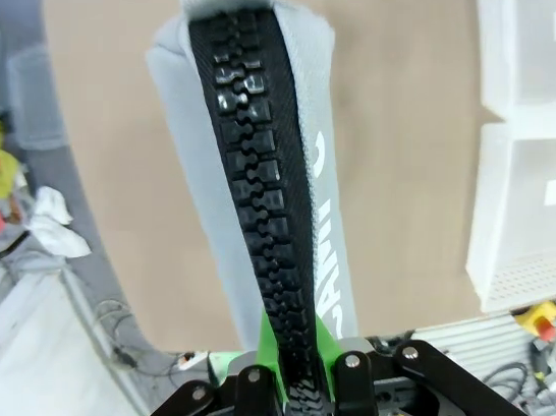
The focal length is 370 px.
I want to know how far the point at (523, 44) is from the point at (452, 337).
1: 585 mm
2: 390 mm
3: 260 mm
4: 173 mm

1

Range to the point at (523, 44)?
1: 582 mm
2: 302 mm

2

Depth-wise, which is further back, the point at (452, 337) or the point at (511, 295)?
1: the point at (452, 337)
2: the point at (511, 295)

1

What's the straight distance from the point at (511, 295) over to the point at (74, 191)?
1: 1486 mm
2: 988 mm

1

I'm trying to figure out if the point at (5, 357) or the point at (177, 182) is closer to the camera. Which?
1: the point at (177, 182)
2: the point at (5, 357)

1

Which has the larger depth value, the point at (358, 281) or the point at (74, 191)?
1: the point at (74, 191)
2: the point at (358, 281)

1

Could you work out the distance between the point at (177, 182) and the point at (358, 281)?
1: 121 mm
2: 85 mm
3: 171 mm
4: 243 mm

4

